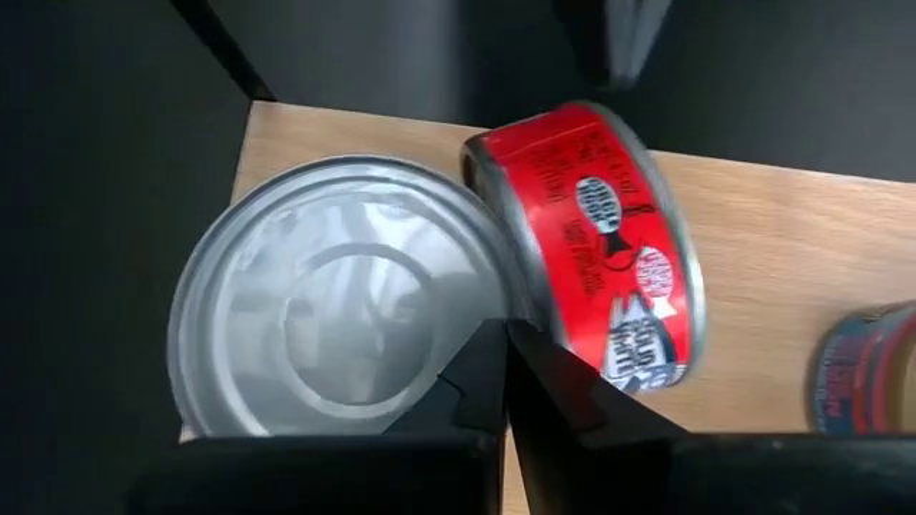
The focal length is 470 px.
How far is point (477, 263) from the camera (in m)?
0.111
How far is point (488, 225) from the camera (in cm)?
11.0
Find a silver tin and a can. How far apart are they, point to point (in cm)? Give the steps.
Silver tin: at (481, 172), depth ~ 11.4 cm
Can: at (561, 172), depth ~ 10.7 cm
Offset across the image ~ 1.8 cm
Depth offset = 11.4 - 10.7 = 0.7 cm
Distance = sqrt(offset across the image**2 + depth offset**2) = sqrt(1.8**2 + 0.7**2) = 1.9 cm
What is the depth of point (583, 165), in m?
0.108
